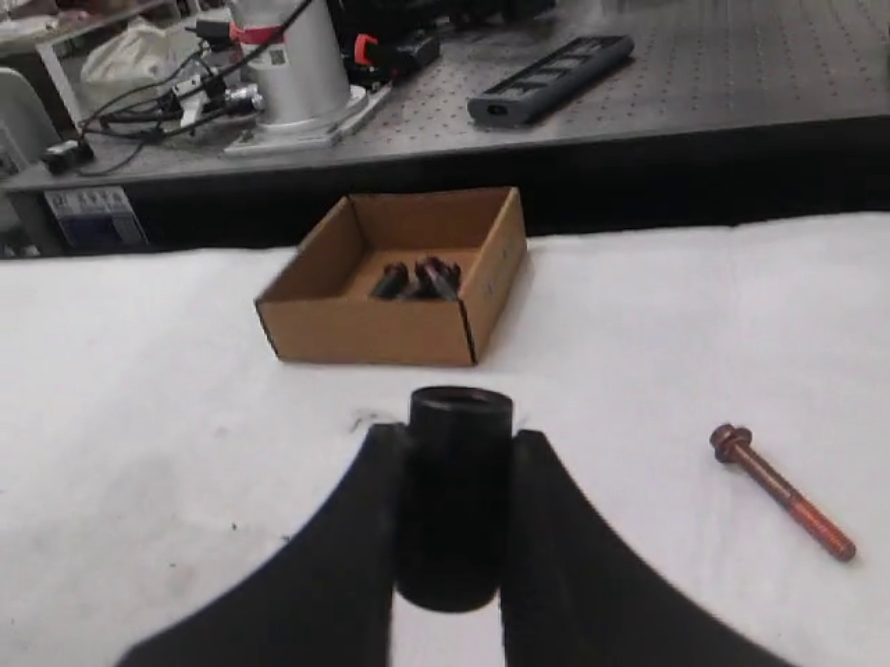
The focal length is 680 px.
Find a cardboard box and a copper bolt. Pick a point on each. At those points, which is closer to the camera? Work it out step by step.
Cardboard box: pixel (320, 316), depth ≈ 44.4 cm
Copper bolt: pixel (730, 441), depth ≈ 31.7 cm
Depths: 31.7 < 44.4
Closer: copper bolt
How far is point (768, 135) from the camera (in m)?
0.507
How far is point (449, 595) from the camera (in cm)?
10.9
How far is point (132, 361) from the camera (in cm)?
52.9
